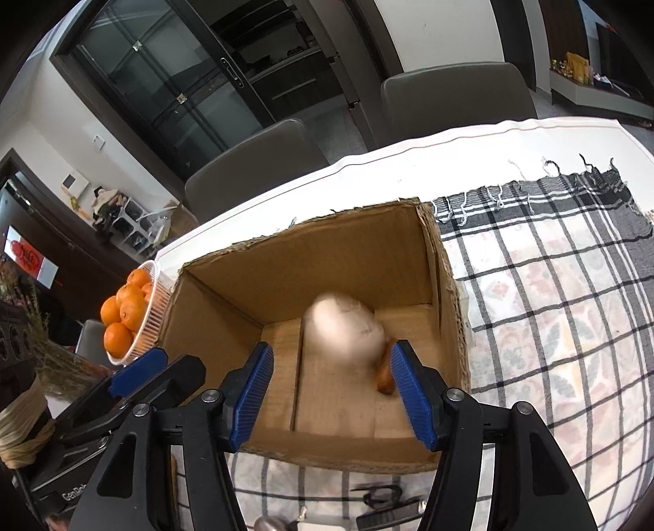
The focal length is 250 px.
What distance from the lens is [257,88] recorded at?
229.0 cm

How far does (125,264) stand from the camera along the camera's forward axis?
4.754 ft

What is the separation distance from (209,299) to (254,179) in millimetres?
366

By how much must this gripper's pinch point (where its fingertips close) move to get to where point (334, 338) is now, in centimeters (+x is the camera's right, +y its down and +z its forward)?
(0.2, 1.1, 7.5)

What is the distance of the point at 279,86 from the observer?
2315mm

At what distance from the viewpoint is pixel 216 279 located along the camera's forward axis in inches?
9.09

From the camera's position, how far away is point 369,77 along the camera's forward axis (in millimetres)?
1040

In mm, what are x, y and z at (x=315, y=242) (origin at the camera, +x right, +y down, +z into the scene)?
(-11, -28, 178)

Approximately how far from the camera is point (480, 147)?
33.8 centimetres

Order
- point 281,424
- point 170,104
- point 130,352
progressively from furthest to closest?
point 170,104 → point 130,352 → point 281,424

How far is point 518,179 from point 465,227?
141mm

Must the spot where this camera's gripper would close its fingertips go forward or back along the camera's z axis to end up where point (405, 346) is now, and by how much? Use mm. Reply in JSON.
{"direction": "back", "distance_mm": 23}

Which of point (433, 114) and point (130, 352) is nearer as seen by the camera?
point (130, 352)

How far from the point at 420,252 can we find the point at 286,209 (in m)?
0.33

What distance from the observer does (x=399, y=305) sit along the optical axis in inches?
10.06

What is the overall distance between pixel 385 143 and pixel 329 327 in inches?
61.97

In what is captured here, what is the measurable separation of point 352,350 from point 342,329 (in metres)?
0.02

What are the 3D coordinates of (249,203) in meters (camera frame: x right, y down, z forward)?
(-0.182, -0.175, 0.527)

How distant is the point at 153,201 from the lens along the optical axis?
1.40 meters

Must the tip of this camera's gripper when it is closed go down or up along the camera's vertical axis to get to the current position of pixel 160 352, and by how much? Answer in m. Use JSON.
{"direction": "down", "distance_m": 0.019}

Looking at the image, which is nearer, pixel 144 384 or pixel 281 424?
pixel 144 384

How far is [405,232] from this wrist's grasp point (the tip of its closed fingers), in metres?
0.09

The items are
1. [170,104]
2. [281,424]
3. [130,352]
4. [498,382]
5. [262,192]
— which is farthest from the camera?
[170,104]

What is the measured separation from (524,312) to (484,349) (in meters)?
0.06

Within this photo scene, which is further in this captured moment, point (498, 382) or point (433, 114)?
point (433, 114)

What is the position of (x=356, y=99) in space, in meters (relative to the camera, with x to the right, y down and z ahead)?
(0.150, -1.070, 1.193)

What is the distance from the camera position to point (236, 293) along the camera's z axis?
0.836 feet
